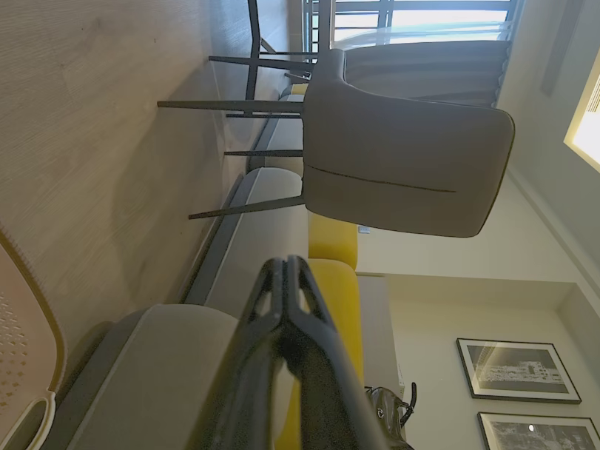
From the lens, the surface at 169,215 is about 1084 millimeters away.
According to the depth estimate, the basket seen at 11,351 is 453 millimeters from the camera.
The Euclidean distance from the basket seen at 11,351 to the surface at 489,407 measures 2367 millimeters.
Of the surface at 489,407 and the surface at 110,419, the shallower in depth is the surface at 110,419.
